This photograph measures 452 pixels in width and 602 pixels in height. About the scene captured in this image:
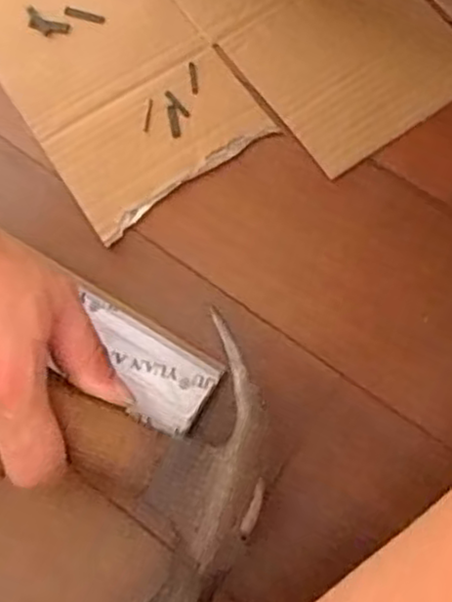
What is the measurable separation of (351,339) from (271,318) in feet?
0.16

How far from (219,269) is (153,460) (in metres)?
0.13

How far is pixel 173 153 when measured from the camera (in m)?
0.45

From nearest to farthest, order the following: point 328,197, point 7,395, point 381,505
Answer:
point 7,395
point 381,505
point 328,197

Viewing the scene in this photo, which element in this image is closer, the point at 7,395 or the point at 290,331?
the point at 7,395

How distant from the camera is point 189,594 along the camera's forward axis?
12.96 inches

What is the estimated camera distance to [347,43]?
1.516 feet

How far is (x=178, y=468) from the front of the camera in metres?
0.34

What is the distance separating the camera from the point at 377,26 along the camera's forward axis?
46.4cm

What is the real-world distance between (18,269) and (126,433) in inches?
3.48

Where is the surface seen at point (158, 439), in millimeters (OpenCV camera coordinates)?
(-29, 61, 342)

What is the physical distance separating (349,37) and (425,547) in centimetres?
35.2

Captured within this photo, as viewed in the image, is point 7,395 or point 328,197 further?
point 328,197

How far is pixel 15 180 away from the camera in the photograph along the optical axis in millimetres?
457

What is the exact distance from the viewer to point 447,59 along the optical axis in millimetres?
449

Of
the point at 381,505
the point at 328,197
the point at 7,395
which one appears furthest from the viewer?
the point at 328,197

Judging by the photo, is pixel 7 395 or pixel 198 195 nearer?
pixel 7 395

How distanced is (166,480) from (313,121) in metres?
0.24

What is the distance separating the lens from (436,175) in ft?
1.42

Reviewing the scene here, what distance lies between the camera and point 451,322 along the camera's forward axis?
1.328ft

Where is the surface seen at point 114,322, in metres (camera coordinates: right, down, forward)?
(-0.060, 0.010, 0.410)

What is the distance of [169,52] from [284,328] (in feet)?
0.67

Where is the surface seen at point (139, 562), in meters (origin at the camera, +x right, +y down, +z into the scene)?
(-0.044, 0.137, 0.416)
